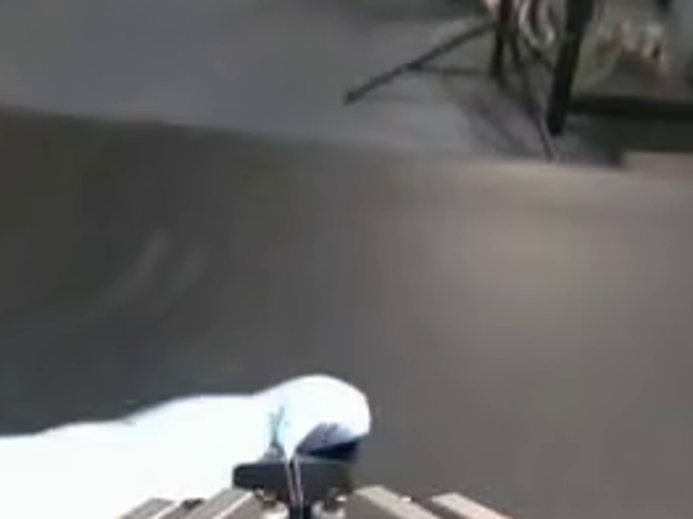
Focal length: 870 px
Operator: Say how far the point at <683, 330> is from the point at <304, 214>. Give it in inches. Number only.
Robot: 5.4
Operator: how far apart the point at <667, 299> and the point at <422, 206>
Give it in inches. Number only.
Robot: 3.7
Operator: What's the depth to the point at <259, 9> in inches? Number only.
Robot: 111.8
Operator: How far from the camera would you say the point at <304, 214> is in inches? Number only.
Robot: 13.1
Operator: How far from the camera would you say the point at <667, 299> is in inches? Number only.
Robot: 11.9
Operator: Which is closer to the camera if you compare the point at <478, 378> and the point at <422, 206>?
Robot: point at <478, 378>
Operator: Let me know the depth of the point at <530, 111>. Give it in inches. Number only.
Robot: 88.8
